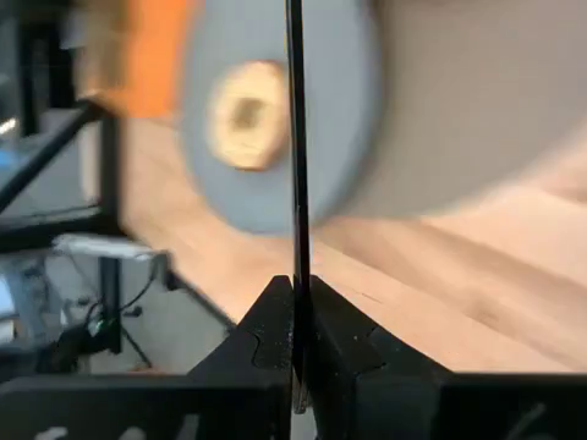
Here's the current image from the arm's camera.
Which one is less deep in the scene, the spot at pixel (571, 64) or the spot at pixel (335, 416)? The spot at pixel (335, 416) is closest.
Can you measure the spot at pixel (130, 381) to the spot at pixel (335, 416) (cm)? ~4.8 cm
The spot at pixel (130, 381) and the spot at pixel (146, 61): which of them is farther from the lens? The spot at pixel (146, 61), by depth.
